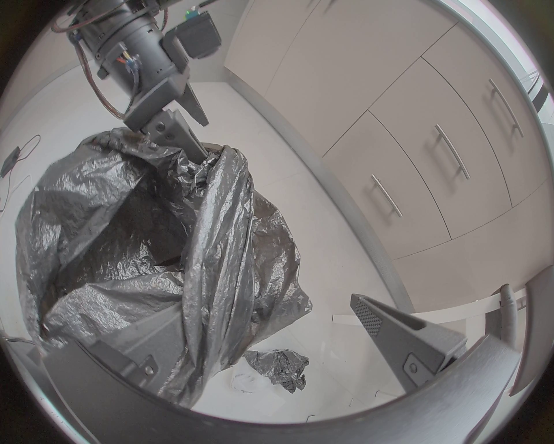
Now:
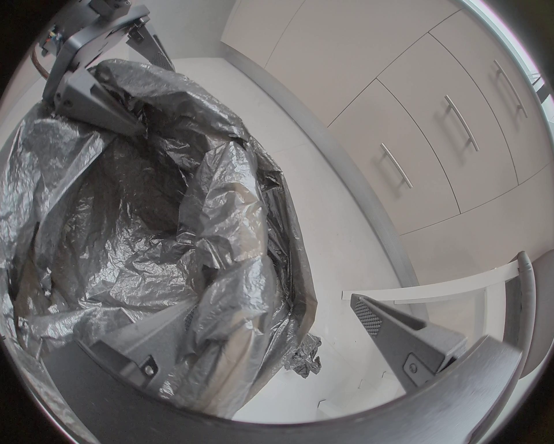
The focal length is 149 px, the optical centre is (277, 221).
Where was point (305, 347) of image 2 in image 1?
[290, 365]
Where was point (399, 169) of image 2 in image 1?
[390, 200]
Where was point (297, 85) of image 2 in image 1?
[295, 117]
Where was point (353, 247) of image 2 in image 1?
[346, 272]
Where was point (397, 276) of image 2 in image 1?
[393, 299]
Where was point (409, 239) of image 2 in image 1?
[401, 264]
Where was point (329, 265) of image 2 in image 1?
[320, 290]
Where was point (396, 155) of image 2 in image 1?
[387, 186]
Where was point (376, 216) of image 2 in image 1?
[370, 241]
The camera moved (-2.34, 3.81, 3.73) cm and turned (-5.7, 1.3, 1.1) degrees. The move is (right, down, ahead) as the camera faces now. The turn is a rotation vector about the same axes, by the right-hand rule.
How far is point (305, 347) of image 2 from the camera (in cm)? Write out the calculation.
Match in image 1: (290, 365)
Lens distortion: too large to triangulate
Estimated depth ≈ 21.4 cm
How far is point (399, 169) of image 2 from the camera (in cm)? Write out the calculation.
Match in image 1: (390, 200)
Lens distortion: too large to triangulate
Estimated depth ≈ 33.2 cm
